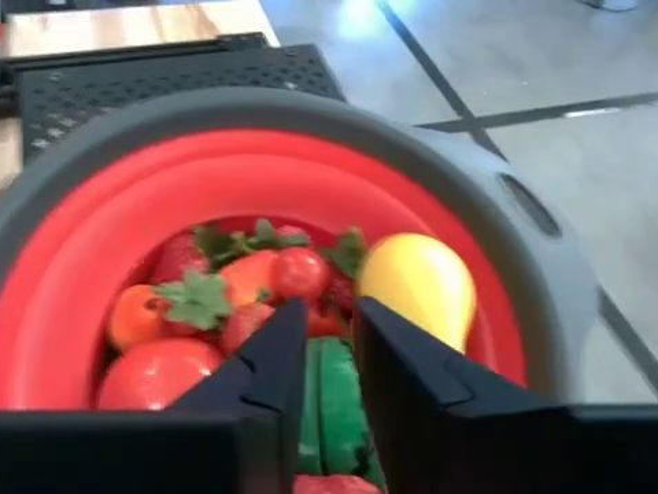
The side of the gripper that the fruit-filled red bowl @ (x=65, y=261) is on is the left.
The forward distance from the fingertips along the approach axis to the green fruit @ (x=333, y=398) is 2.1 centimeters.
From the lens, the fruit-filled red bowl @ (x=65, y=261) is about 16.8 centimeters away.
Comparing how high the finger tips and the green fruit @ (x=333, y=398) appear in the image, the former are higher.
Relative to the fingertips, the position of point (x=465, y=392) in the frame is lower.
